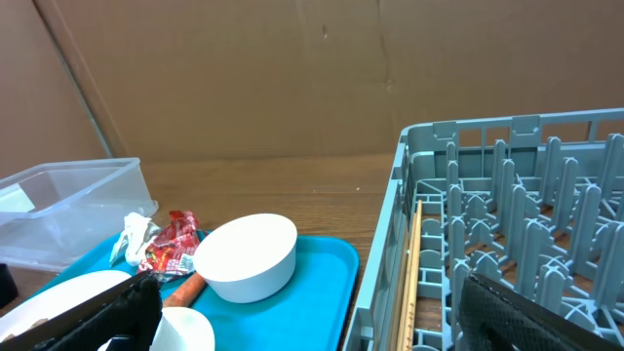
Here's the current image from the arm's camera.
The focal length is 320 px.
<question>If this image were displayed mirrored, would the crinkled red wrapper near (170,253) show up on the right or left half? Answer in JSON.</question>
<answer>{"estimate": "right"}</answer>
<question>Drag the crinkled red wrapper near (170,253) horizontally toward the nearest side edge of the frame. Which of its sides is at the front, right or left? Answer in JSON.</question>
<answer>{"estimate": "left"}</answer>
